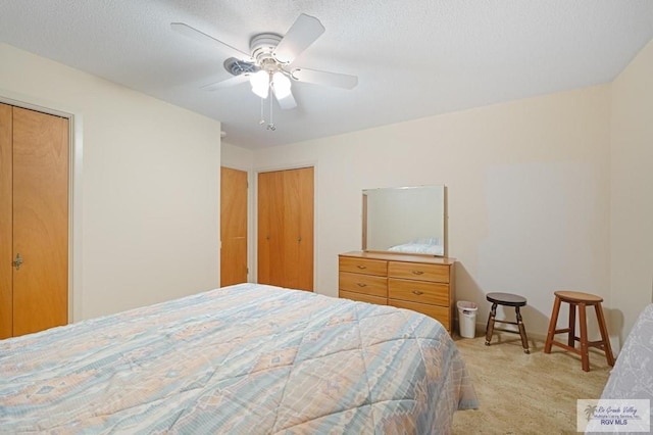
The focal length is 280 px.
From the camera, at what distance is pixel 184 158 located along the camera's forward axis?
2.96 metres

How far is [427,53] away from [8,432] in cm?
250

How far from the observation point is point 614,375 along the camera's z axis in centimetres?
105

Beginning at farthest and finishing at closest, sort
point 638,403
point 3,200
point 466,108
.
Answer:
point 466,108 → point 3,200 → point 638,403

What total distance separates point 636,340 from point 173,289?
10.8 feet

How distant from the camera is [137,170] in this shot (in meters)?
2.57

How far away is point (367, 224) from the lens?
3584 millimetres

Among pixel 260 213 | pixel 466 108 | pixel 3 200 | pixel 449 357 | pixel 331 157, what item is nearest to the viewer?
pixel 449 357

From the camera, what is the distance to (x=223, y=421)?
0.69 metres

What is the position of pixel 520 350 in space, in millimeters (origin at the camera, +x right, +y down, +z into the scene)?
(1681, 1152, 2408)

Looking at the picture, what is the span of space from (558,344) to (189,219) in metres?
3.61

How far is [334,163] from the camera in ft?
12.5

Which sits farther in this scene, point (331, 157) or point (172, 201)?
point (331, 157)

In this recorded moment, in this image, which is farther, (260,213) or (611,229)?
(260,213)

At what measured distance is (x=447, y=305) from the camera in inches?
103

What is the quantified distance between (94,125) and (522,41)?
126 inches

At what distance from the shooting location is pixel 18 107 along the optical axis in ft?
6.38

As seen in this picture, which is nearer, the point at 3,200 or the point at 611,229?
the point at 3,200

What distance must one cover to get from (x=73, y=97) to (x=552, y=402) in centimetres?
398

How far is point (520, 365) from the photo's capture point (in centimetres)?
218

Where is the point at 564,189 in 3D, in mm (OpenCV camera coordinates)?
(2151, -253, 2514)

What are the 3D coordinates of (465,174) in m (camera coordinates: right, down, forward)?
(1.48, -0.46, 2.96)

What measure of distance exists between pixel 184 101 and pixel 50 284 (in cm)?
189
